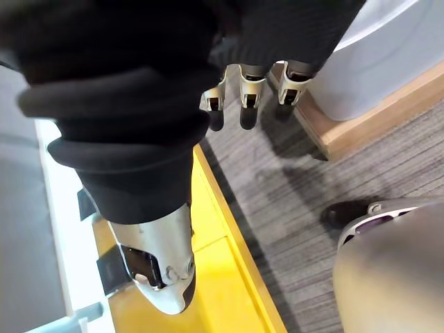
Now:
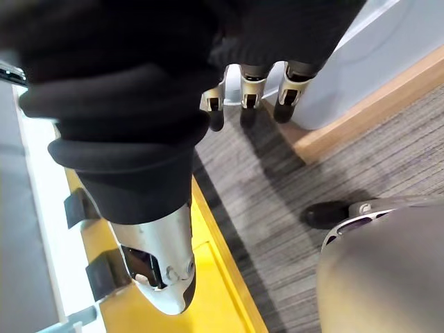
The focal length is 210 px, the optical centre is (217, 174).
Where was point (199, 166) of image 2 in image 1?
[214, 162]
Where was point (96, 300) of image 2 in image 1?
[105, 294]
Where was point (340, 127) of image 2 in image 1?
[371, 120]
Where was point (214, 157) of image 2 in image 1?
[229, 154]
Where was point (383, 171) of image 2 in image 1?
[412, 170]
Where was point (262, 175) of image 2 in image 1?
[280, 173]
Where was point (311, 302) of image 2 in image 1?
[329, 306]
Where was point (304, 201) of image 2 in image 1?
[325, 200]
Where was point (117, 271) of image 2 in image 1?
hidden
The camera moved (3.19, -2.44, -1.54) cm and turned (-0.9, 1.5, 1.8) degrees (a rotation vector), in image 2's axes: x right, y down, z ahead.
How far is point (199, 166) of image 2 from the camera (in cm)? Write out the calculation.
In image 1: (214, 162)
Lens distortion: small
Corrected for the turn = (214, 162) rotated by (0.9, -1.5, -1.8) degrees = (208, 159)
Disparity in x = 208 - 199 = 9 px, too small to triangulate
Depth: about 74.7 cm
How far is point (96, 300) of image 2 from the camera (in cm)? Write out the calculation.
In image 1: (105, 294)
Lens distortion: small
Corrected for the turn = (105, 294) rotated by (0.9, -1.5, -1.8) degrees = (103, 295)
Disparity in x = 103 - 96 = 7 px, too small to triangulate
Depth: about 54.6 cm
